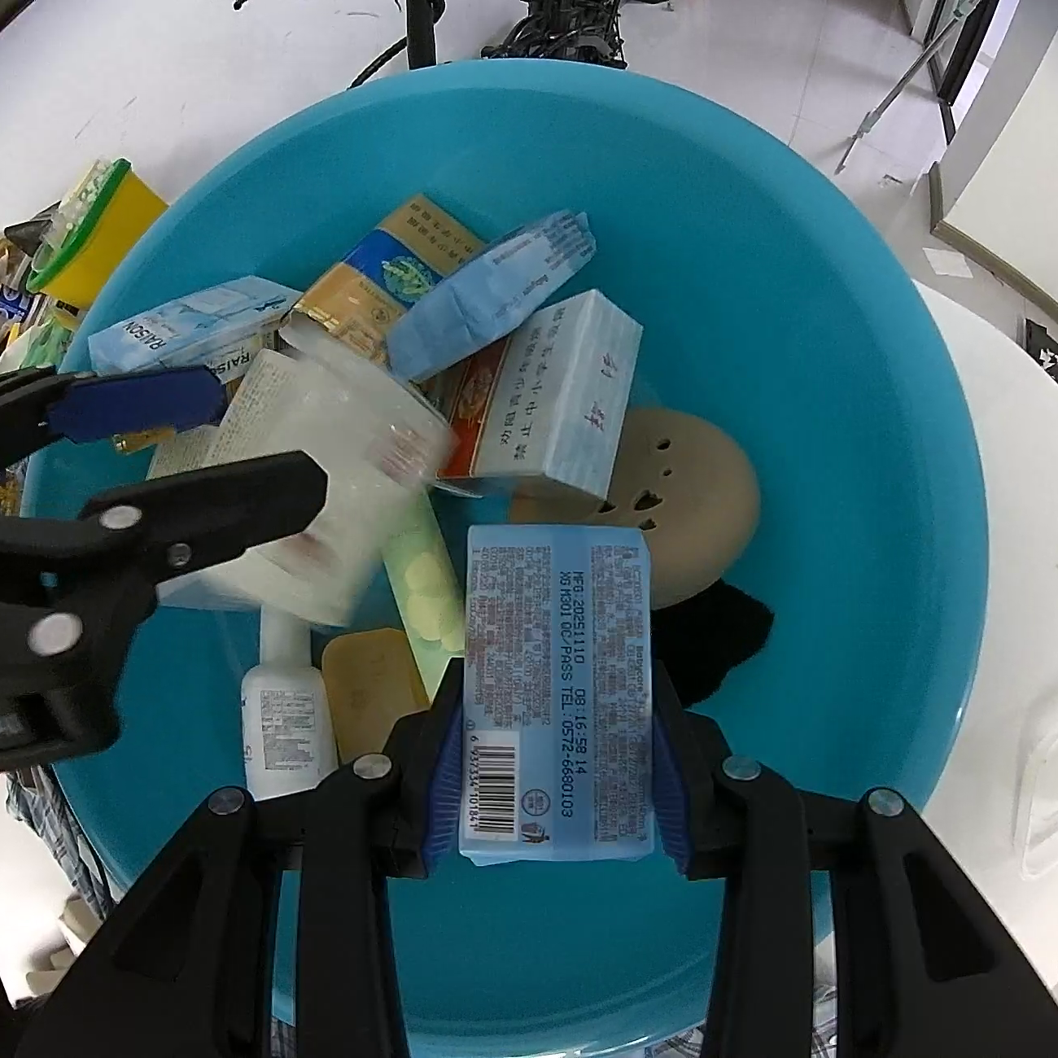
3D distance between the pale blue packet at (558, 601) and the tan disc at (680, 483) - 6.0cm
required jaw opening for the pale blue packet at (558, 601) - 3.9cm
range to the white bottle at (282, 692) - 16.9cm
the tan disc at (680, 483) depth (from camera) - 14.3cm
